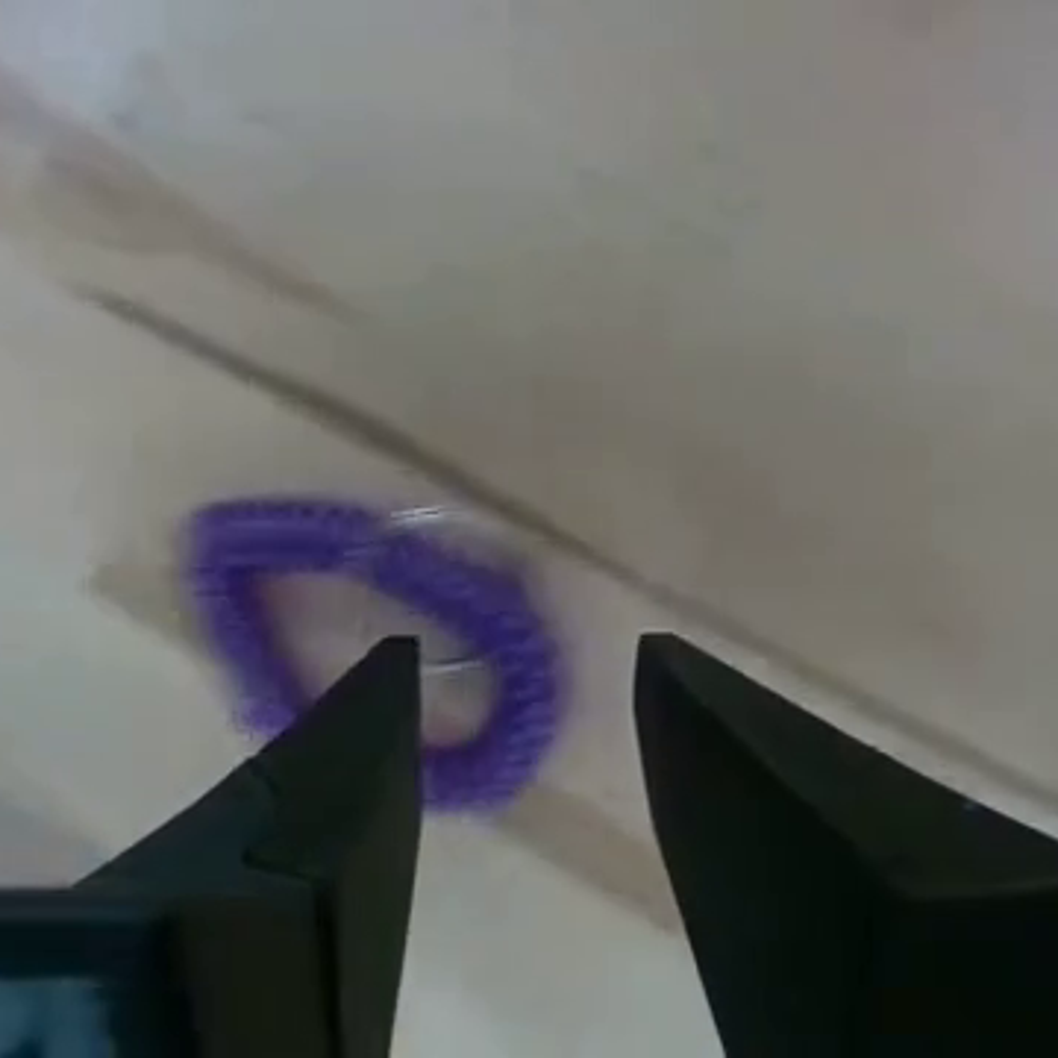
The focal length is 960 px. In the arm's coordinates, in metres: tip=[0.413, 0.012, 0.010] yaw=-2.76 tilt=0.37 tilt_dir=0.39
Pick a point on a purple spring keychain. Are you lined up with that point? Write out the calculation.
Purple spring keychain: pixel (280, 533)
Where the gripper would land: (583, 636)
Error right in the picture ~ -0.043 m
Error up in the picture ~ 0.010 m
Picture right, in the arm's axes = (cos(yaw), sin(yaw)) = (cos(-2.76), sin(-2.76)) = (-0.928, -0.372)
Picture up, in the arm's axes = (-sin(yaw), cos(yaw)) = (0.372, -0.928)
Move = error right * picture right + error up * picture up = -0.043 * (-0.928, -0.372) + 0.010 * (0.372, -0.928) = (0.044, 0.007) m
New position = tip + move = (0.413, 0.012) + (0.044, 0.007) = (0.457, 0.019) m
Distance to move = sqrt(0.044**2 + 0.007**2) = 0.045 m
Lined up (within 0.02 m)? 0.045 >= 0.02, so no
